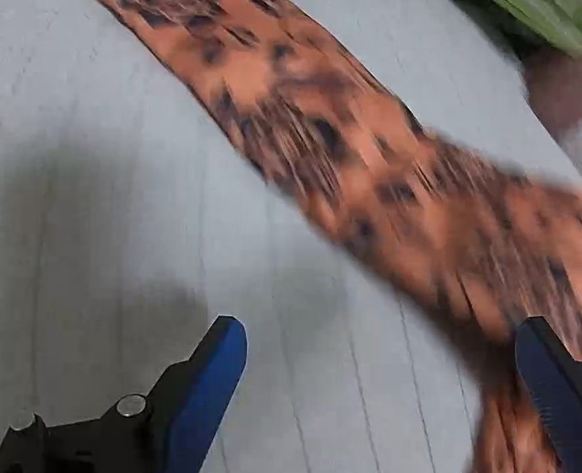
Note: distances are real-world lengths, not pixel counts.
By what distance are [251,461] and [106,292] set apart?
8.4cm

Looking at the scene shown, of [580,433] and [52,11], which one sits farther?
[52,11]

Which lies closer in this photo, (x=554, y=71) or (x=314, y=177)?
(x=314, y=177)

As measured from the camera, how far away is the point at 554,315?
0.540 ft

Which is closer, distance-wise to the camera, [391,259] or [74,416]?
[74,416]

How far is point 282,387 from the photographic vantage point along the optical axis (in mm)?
164

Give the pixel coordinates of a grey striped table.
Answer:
[11,154]

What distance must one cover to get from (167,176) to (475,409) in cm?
19.8

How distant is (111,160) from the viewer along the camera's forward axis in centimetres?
17.1

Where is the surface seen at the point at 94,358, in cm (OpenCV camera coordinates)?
(-7.5, 4.5, 13.7)

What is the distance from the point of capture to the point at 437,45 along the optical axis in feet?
1.15

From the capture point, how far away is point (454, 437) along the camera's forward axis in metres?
0.18

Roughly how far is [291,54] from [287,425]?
200 mm

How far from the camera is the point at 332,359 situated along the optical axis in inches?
7.04

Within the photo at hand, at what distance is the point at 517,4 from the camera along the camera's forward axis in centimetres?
33.3

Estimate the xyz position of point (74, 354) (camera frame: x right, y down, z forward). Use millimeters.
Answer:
(-82, 43, 134)

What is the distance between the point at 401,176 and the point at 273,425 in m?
0.14

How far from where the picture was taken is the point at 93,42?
0.616 feet
